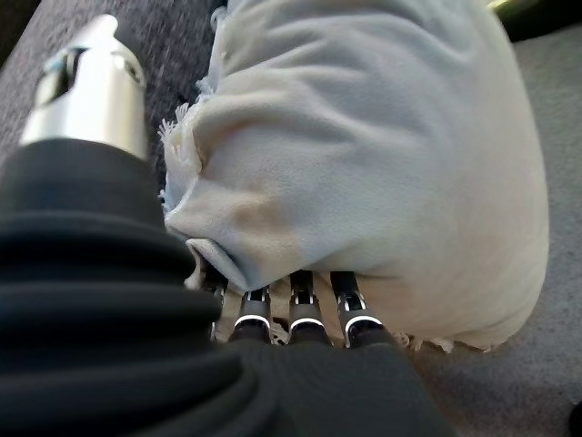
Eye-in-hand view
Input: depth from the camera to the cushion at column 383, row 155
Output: around 0.14 metres
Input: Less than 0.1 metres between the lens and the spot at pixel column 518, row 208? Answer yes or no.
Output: no
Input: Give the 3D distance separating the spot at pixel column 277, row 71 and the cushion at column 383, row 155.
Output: around 0.07 metres
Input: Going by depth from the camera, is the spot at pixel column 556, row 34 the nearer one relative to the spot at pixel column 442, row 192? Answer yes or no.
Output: no
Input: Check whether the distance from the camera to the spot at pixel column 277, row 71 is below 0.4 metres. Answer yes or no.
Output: yes
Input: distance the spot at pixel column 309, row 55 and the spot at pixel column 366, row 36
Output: around 0.03 metres
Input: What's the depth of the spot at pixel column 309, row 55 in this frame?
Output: around 0.15 metres
